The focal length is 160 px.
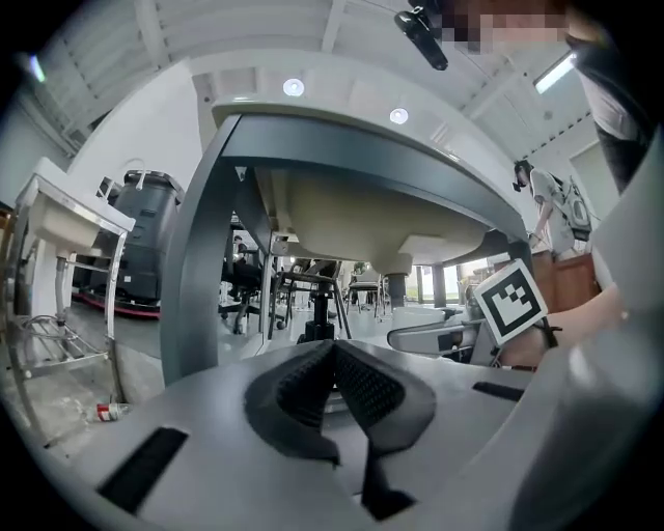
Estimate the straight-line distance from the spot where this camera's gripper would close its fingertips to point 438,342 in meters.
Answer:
0.129

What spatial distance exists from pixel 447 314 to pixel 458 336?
5.9cm

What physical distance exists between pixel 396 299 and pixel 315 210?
25.5 centimetres

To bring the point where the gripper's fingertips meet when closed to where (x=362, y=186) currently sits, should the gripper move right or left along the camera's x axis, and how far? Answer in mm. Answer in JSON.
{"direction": "right", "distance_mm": 30}

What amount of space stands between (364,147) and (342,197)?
0.219 feet

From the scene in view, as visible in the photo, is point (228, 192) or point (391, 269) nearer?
point (228, 192)

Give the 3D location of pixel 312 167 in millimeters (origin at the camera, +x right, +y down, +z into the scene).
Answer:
(-17, -90, 130)

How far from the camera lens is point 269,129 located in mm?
124

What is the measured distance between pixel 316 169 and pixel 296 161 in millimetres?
20

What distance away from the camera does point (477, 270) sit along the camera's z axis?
262.8 centimetres

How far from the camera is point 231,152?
0.111 meters

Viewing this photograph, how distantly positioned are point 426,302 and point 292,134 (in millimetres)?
5626

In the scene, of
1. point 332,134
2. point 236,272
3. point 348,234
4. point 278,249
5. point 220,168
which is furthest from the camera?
point 236,272

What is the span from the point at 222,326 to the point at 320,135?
126.1 centimetres

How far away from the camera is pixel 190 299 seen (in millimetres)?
92

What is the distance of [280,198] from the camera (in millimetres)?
301

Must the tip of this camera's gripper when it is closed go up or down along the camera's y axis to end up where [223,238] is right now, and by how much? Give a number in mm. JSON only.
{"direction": "up", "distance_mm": 82}

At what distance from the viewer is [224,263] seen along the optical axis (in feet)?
3.065

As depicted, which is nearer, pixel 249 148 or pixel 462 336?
pixel 249 148

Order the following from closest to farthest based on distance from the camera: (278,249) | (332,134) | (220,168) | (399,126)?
(220,168) < (332,134) < (399,126) < (278,249)

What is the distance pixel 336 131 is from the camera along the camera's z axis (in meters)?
0.142

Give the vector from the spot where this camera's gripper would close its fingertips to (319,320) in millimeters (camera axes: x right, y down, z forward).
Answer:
(-26, 27, 108)

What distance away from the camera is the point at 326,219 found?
9.06 inches

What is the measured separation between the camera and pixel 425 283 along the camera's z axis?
471.7 cm

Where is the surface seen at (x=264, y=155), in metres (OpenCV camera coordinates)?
(-0.060, -0.099, 0.117)

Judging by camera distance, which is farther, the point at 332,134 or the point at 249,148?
the point at 332,134

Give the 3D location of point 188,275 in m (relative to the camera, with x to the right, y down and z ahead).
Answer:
(-0.103, 0.008, 0.090)
